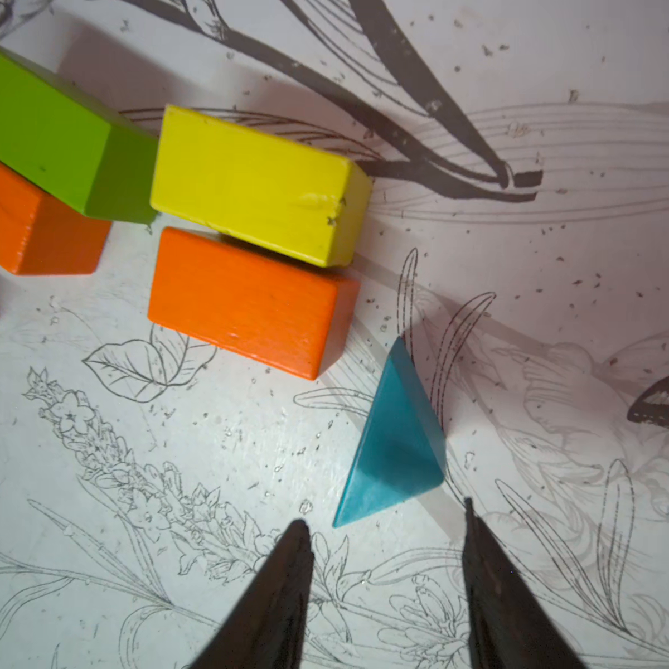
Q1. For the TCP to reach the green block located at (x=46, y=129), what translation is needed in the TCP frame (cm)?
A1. left by 10.9, up by 8.7, forward by 7.0

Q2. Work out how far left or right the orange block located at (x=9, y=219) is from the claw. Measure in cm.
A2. left by 12.7

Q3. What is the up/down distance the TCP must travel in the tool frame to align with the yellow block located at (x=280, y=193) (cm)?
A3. up by 7.1

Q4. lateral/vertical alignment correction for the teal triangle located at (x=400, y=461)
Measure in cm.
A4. right by 0.4, up by 0.3

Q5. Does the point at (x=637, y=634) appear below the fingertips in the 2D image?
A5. yes

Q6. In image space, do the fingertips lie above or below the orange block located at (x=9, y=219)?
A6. below

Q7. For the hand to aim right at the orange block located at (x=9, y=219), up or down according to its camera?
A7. up

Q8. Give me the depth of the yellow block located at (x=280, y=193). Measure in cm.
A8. 11.3

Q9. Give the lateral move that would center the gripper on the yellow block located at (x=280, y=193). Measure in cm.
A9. left by 3.2

